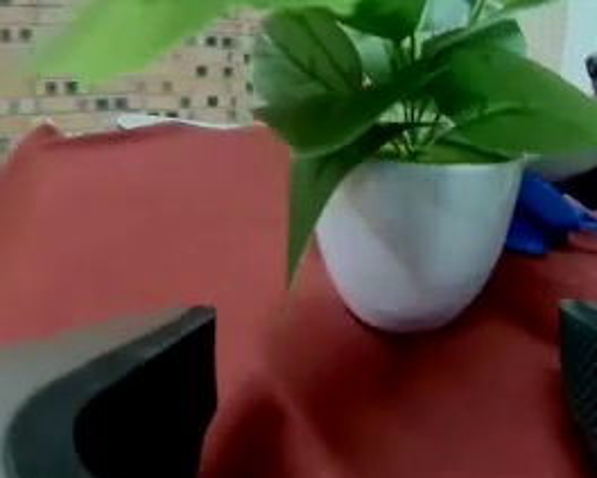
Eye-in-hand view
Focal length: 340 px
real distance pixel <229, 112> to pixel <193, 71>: 0.26 meters
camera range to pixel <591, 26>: 2.55 meters
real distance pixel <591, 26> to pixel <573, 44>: 0.33 meters
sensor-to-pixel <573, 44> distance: 2.81 meters
